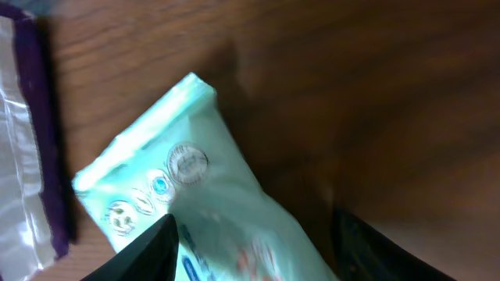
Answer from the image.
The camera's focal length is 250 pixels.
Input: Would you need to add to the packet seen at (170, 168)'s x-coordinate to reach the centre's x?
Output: Yes.
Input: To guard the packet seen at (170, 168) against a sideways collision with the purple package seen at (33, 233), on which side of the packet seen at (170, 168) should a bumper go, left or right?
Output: Left.
